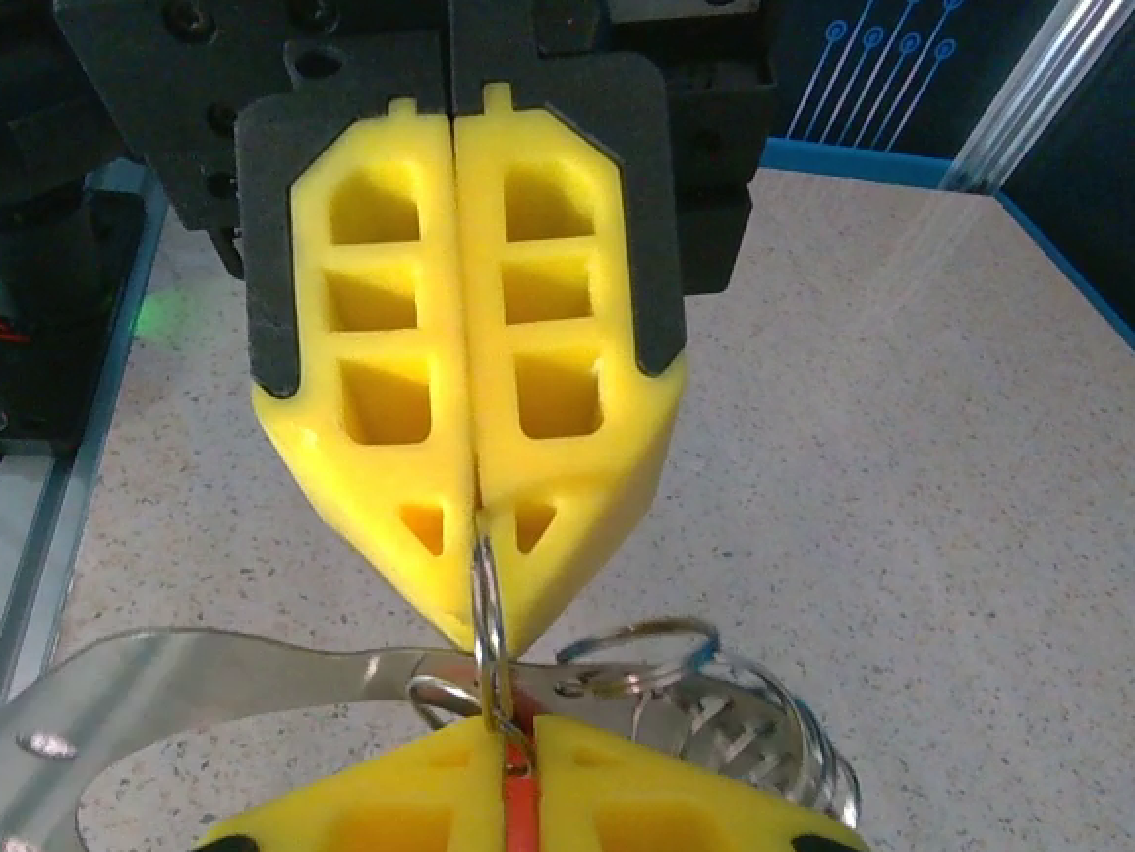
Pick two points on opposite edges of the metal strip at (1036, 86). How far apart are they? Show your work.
Real span ≈ 5.5 cm
Opposite edges: (1013, 69), (1062, 105)
Span in pixels = √((1062 - 1013)² + (105 - 69)²) = 61 px
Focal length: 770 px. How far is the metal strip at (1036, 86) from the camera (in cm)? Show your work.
Depth = focal length × real span / span in pixels = 770 × 5.5 / 61 = 69.4 cm
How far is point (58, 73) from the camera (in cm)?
29.8
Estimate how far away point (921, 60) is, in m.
0.69
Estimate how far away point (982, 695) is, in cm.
35.7
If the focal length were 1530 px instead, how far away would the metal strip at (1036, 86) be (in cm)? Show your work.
Depth = focal length × real span / span in pixels = 1530 × 5.5 / 61 = 138.0 cm
